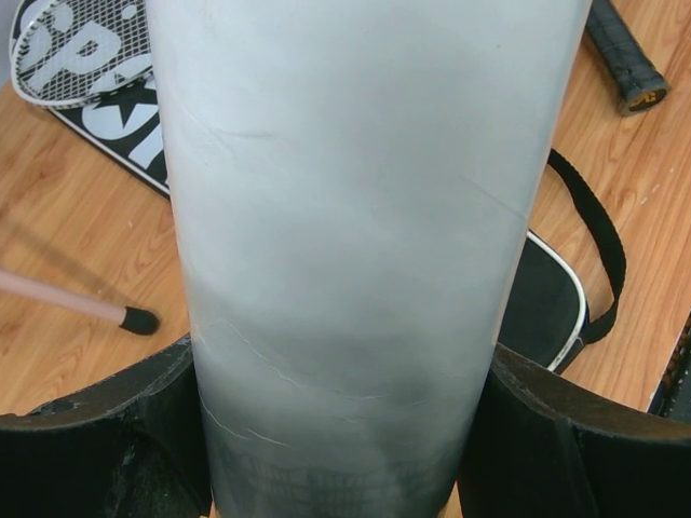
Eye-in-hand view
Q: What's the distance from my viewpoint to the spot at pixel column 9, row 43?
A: approx. 55.5 cm
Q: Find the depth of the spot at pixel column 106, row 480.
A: approx. 6.3 cm
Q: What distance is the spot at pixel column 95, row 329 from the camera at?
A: approx. 38.7 cm
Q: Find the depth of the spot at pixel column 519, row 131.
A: approx. 6.2 cm
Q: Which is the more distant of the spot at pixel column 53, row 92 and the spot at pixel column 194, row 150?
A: the spot at pixel column 53, row 92
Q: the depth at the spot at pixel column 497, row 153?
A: approx. 6.2 cm
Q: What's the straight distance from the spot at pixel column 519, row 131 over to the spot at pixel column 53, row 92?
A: approx. 54.8 cm
